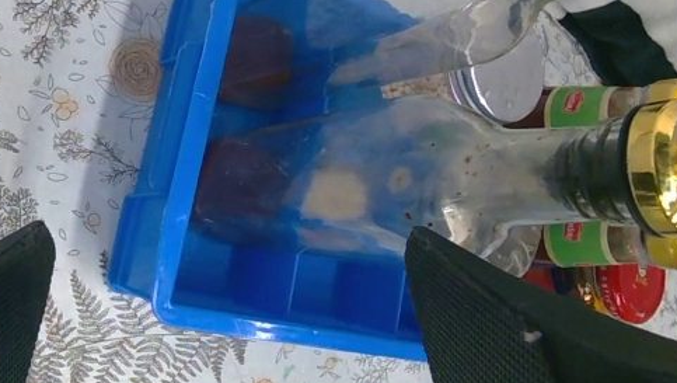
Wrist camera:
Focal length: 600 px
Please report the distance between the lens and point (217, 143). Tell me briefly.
Point (217, 143) sits about 0.335 m away.
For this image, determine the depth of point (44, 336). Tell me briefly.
That's 0.310 m.
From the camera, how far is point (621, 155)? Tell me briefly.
Its depth is about 0.162 m.
